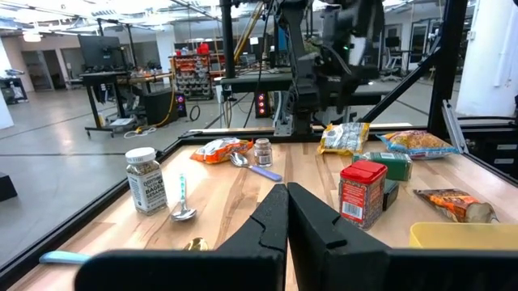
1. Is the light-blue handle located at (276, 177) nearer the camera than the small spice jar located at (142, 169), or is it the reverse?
The small spice jar.
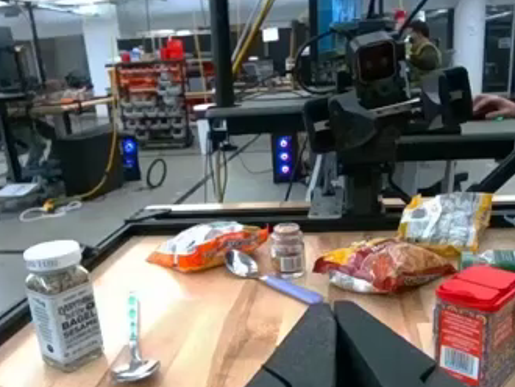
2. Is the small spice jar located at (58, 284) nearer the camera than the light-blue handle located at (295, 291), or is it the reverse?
The small spice jar.
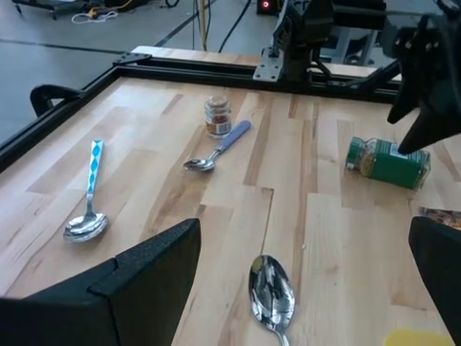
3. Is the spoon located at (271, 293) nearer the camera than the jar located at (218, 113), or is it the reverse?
The spoon.
